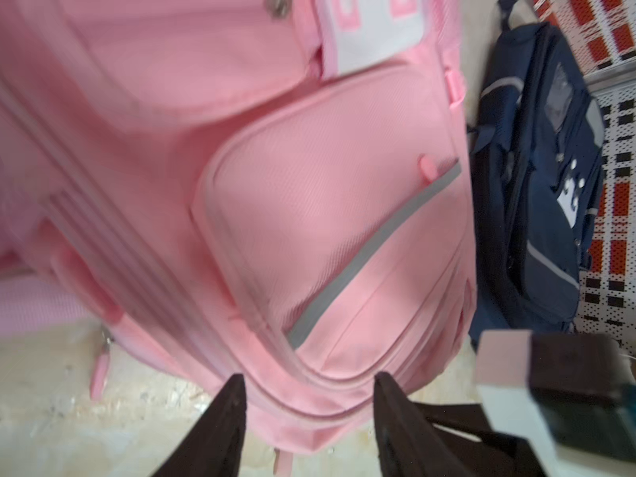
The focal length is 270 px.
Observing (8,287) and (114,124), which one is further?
(8,287)

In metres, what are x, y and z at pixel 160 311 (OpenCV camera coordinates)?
(-0.065, 0.028, 0.107)

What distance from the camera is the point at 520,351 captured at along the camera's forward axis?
4.74 inches

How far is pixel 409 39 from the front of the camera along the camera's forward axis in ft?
0.623

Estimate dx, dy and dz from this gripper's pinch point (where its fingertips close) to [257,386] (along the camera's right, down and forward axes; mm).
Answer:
(-27, 20, 38)

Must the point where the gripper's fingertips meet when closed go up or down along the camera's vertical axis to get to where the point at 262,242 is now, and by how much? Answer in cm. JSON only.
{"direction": "up", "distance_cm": 4.8}

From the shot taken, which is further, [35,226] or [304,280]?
[304,280]

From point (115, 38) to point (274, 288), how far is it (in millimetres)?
108

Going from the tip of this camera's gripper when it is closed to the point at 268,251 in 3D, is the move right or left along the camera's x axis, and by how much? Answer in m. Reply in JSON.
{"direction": "left", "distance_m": 0.020}

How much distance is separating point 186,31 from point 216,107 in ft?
0.086

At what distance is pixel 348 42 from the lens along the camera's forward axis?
15.3 centimetres

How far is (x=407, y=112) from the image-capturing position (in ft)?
0.633

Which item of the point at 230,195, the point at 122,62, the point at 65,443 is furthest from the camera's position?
the point at 65,443

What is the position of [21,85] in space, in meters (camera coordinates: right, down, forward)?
(-0.092, -0.045, 0.078)

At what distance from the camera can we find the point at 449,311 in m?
0.234

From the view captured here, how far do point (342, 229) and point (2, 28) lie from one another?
14.3 centimetres

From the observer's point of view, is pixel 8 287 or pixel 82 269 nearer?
pixel 82 269

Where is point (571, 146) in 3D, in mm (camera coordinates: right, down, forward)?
(386, -131, 424)

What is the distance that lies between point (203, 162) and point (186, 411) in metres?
0.153

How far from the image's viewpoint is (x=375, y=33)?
0.547 ft

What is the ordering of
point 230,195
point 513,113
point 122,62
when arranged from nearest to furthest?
point 122,62, point 230,195, point 513,113

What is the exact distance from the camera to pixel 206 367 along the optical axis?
0.122 m

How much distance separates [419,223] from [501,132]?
223 millimetres

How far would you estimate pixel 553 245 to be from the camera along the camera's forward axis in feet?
1.267

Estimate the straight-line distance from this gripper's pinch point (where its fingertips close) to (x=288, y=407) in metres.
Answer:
0.063

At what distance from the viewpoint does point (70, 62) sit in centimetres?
8.2

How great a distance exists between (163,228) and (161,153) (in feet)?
0.092
